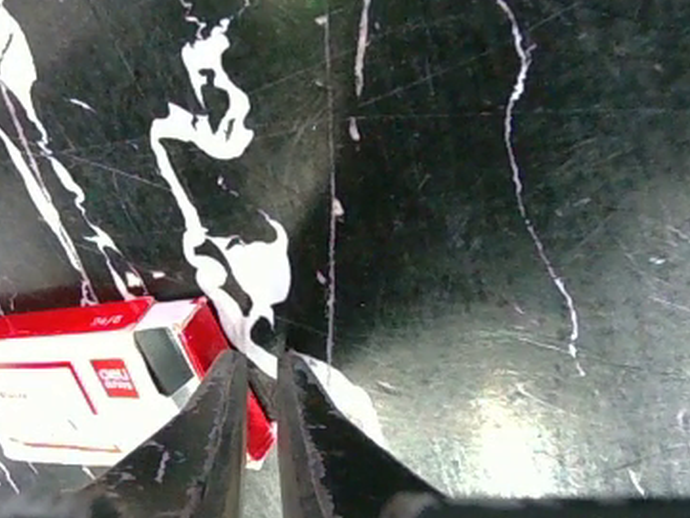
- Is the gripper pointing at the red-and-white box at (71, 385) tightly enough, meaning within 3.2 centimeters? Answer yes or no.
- No
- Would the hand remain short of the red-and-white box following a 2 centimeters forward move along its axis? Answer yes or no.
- No
